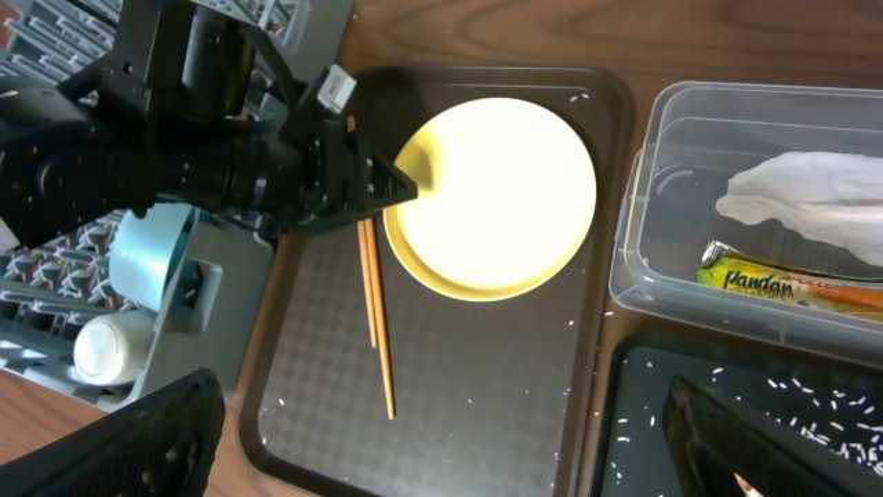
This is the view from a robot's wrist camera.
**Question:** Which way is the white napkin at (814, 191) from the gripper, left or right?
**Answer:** right

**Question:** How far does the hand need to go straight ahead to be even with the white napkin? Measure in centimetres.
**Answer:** approx. 21.6 centimeters

